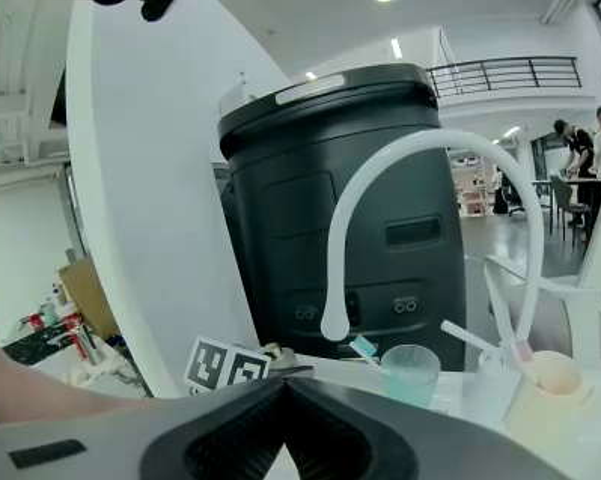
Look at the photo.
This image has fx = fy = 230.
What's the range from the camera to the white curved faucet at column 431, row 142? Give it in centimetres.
That's 16.2cm.
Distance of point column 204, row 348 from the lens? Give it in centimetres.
I'd estimate 24.7cm.
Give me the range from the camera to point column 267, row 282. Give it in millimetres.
I'd estimate 547mm.
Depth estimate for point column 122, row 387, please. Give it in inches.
Somewhere near 17.4in.
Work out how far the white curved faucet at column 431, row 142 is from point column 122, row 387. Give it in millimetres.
Around 812mm, point to point.
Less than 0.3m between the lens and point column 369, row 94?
No.
